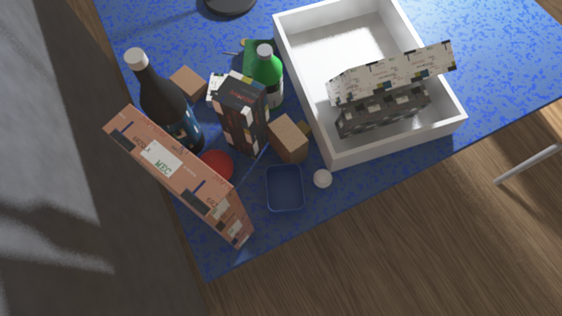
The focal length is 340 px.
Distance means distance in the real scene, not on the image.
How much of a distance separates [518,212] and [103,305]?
167.3 cm

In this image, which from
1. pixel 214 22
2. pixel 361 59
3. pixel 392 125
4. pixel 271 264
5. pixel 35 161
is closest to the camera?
pixel 35 161

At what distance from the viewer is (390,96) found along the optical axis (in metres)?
0.705

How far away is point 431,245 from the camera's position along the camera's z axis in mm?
1507

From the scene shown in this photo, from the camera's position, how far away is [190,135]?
27.52 inches

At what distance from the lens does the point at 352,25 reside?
906 millimetres

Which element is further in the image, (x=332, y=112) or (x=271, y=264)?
(x=271, y=264)

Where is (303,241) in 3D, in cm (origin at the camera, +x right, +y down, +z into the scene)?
(9.9, 36.9, 152.5)

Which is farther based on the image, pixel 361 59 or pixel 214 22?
pixel 214 22

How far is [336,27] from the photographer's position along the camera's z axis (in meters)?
0.904

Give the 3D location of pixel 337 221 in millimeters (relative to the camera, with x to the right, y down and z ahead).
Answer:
(254, 288, 1556)

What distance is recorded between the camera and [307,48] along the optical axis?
87.9 cm

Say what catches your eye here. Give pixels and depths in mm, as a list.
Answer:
- bottle [165,103]: 588 mm
- ball [322,178]: 706 mm
- box [391,73]: 645 mm

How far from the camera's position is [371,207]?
1578mm

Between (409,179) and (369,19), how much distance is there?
3.053 feet

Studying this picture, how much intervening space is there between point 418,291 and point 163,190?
1.218 metres

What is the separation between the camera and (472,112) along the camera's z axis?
0.801m

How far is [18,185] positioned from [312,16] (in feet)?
2.348
